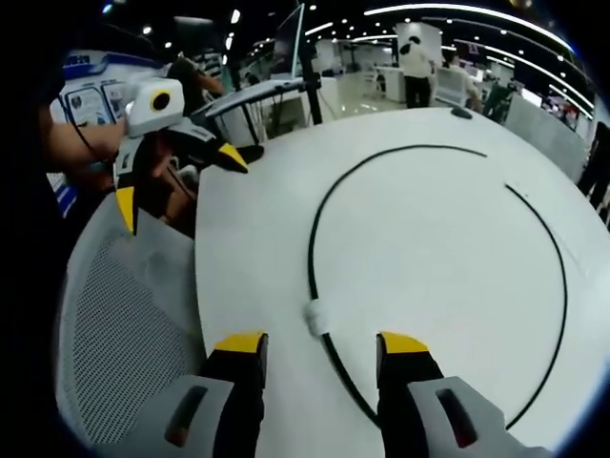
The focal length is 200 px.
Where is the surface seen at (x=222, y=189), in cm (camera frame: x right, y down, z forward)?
(-18.3, -9.6, 36.8)

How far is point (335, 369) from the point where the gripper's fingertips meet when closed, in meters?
0.060

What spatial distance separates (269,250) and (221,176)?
270 mm

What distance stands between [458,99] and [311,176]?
2.852m

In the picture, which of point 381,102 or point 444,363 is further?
point 381,102

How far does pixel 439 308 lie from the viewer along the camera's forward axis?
164 mm

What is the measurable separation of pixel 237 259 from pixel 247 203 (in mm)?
112

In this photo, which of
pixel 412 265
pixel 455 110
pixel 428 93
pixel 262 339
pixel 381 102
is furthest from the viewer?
pixel 381 102

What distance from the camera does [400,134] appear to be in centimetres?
42.5

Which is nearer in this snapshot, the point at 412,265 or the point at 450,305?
the point at 450,305

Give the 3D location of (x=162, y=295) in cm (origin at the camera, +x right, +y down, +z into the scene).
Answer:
(-19.3, 7.4, 19.6)

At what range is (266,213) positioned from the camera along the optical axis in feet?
0.965

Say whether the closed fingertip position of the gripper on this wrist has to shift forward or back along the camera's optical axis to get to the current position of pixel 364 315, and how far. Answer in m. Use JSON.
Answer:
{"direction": "forward", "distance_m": 0.052}

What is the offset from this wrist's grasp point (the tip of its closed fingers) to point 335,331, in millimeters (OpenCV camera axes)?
(16, 25, 47)

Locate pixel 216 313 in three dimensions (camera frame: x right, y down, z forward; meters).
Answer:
(-0.110, 0.086, 0.199)

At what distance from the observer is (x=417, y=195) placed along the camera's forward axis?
0.273 metres

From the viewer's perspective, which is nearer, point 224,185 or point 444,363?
point 444,363

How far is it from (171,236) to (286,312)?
21.5 centimetres

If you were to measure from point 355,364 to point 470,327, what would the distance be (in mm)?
123

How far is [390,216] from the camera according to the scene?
0.254 m

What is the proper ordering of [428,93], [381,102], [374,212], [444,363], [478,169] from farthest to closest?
[381,102]
[428,93]
[478,169]
[374,212]
[444,363]

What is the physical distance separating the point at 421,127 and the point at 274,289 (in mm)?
563

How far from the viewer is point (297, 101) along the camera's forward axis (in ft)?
5.334

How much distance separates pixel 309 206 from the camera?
11.39 inches

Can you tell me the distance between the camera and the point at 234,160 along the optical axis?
224 mm

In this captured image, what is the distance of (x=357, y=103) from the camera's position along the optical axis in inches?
125.15

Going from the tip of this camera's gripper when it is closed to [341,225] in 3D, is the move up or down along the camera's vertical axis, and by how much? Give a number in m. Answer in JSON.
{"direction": "up", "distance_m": 0.077}
